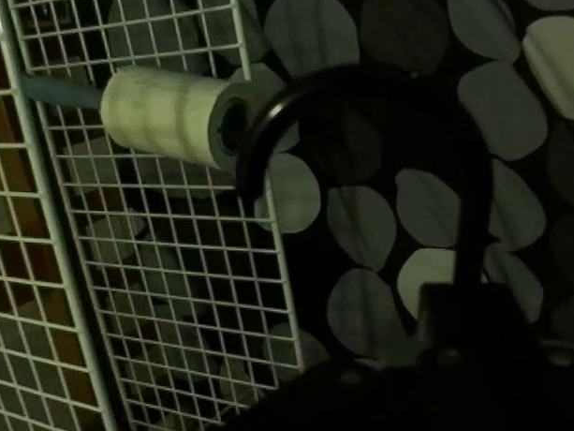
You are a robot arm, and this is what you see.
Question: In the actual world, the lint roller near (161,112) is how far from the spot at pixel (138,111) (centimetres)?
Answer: 2.1 centimetres

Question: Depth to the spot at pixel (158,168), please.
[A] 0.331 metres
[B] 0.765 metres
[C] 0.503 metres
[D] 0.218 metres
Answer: B

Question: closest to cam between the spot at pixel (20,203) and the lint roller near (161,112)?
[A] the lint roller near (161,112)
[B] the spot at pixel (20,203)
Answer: A

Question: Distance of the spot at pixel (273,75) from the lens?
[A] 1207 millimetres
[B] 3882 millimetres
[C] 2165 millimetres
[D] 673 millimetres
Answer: D

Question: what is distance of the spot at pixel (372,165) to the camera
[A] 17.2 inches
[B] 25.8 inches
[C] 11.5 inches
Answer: B

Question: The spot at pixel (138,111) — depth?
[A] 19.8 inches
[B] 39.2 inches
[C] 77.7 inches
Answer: A

